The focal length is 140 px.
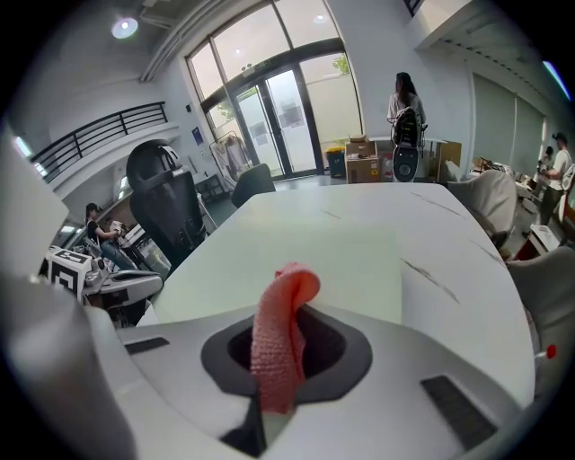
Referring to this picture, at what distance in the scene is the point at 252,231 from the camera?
0.344 meters

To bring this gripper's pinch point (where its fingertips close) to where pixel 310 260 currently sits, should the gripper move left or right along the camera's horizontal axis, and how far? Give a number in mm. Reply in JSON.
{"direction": "right", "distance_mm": 40}

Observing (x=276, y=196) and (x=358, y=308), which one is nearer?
(x=358, y=308)

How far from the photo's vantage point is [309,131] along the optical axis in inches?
94.27

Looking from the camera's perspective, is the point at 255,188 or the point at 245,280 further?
the point at 255,188

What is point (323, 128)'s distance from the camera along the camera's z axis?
2309mm

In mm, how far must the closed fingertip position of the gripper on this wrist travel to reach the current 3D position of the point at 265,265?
140

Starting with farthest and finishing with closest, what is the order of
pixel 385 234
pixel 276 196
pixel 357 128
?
1. pixel 357 128
2. pixel 276 196
3. pixel 385 234

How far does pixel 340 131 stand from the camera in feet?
7.352

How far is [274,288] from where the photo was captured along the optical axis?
9.2cm

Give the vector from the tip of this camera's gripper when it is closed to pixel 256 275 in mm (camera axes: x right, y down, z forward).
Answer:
(-52, 18, 121)

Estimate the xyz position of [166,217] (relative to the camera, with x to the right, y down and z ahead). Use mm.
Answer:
(-519, -70, 451)

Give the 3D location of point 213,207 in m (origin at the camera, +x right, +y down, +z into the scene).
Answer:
(-2.016, -0.694, 3.242)

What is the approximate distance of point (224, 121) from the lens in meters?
2.627

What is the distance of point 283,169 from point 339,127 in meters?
1.547

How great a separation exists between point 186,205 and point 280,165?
9.316 ft

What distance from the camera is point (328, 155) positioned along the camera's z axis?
2.322 meters

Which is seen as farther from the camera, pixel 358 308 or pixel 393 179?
pixel 393 179

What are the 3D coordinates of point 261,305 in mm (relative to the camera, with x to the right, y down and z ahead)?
(-20, 50, 88)

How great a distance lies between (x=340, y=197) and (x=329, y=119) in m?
2.875

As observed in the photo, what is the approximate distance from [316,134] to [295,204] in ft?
9.374

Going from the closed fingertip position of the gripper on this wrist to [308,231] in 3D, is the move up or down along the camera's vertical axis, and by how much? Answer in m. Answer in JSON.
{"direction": "up", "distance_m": 0.060}

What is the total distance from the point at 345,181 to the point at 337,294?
268.2cm

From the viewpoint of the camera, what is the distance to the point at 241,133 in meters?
2.691

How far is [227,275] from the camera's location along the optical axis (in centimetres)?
24.4

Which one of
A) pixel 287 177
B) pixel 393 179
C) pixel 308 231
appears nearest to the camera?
pixel 308 231

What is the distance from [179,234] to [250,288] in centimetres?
58.9
